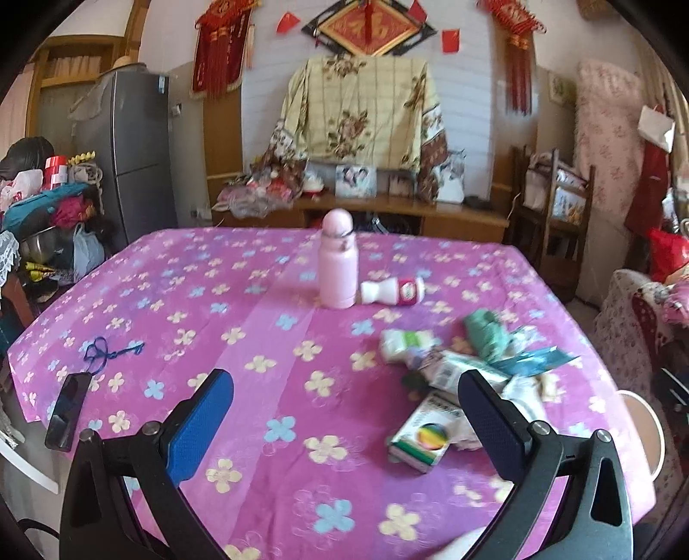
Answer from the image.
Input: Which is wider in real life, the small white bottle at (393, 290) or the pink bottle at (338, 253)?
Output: The pink bottle
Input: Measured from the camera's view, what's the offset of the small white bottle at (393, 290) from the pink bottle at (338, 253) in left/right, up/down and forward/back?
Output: Right 9.5 cm, down 5.7 cm, forward 4.1 cm
